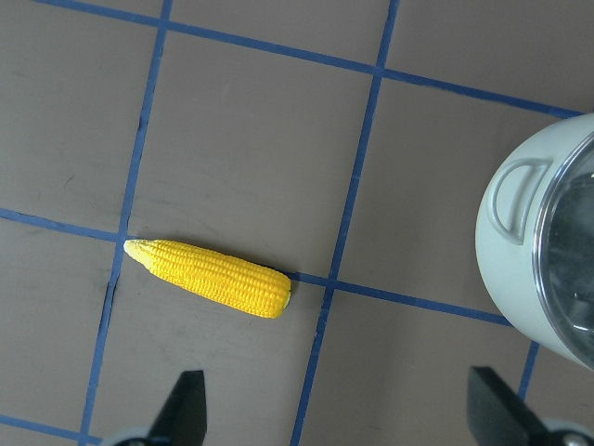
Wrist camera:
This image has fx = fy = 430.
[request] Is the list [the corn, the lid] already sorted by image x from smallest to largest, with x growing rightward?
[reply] yes
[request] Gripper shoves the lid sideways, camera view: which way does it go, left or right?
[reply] right
